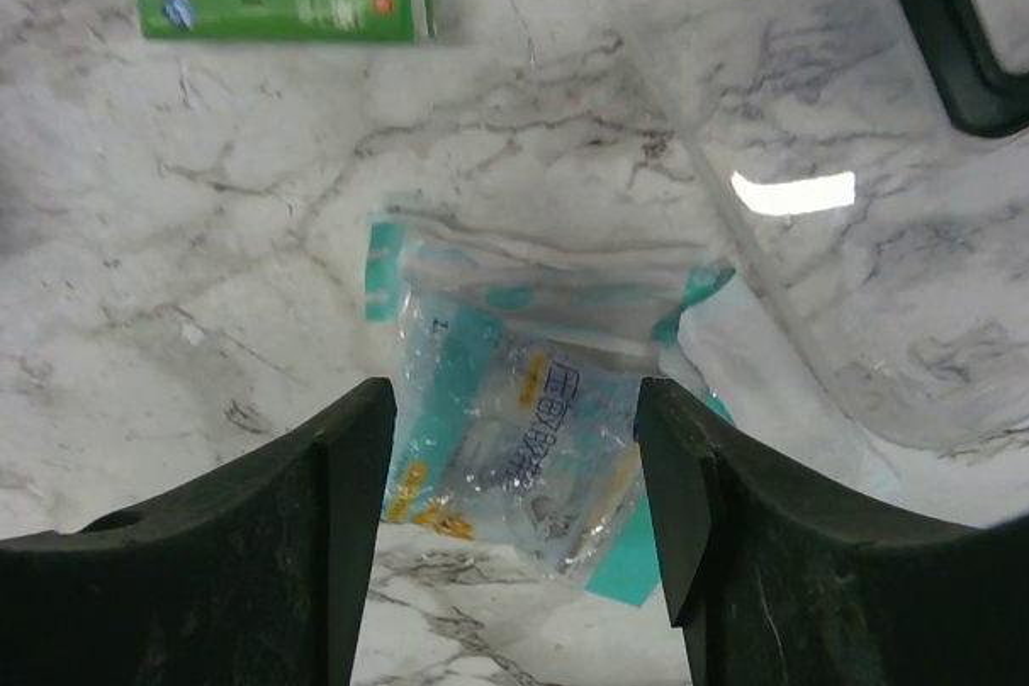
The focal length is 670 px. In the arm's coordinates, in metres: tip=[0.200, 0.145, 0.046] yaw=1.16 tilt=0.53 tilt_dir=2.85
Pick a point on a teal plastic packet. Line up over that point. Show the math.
Teal plastic packet: pixel (510, 425)
Where the gripper would land: (525, 347)
Error right in the image ~ -0.004 m
Error up in the image ~ -0.020 m
Image right, in the arm's axes = (cos(yaw), sin(yaw)) = (cos(1.16), sin(1.16)) = (0.399, 0.917)
Image up, in the arm's axes = (-sin(yaw), cos(yaw)) = (-0.917, 0.399)
Move = error right * image right + error up * image up = -0.004 * (0.399, 0.917) + (-0.020) * (-0.917, 0.399) = (0.017, -0.012) m
New position = tip + move = (0.200, 0.145) + (0.017, -0.012) = (0.217, 0.133) m
Length of the move = sqrt(0.017**2 + (-0.012)**2) = 0.021 m
Lined up to begin with (within 0.02 m)? 0.021 >= 0.02, so no
